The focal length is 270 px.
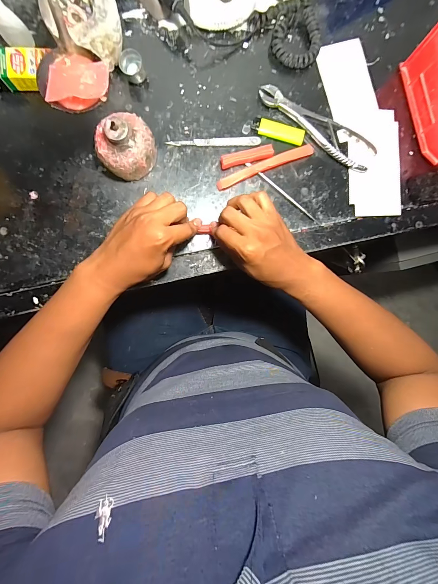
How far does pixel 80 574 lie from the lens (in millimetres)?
173

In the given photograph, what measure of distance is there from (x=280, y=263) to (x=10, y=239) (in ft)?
1.221

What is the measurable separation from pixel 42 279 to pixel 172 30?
1.334 feet

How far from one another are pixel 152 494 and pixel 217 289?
53.0cm

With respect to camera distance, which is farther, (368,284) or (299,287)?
(368,284)

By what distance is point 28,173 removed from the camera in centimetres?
38.2

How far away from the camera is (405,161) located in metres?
0.429

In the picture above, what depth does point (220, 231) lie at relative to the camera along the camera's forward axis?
0.347 meters

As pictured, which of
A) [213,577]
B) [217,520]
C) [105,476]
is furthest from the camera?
[105,476]

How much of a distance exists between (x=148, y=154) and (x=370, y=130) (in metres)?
0.338

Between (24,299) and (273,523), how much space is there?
15.77 inches

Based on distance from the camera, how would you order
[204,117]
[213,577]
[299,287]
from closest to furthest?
[213,577], [299,287], [204,117]

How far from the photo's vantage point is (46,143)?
385 mm

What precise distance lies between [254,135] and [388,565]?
18.58 inches

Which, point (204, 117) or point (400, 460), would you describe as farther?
point (204, 117)

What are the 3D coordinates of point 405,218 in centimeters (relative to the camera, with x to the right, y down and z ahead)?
(29.2, -11.5, 43.0)

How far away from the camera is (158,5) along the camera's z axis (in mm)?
378

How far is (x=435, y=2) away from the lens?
423 mm

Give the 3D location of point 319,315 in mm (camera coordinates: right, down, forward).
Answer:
(139, 32, 377)

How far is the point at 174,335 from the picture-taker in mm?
596

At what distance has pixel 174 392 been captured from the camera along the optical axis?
0.326 m

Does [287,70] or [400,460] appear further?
[287,70]

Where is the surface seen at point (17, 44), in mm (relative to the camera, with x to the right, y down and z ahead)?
(-265, -325, 361)
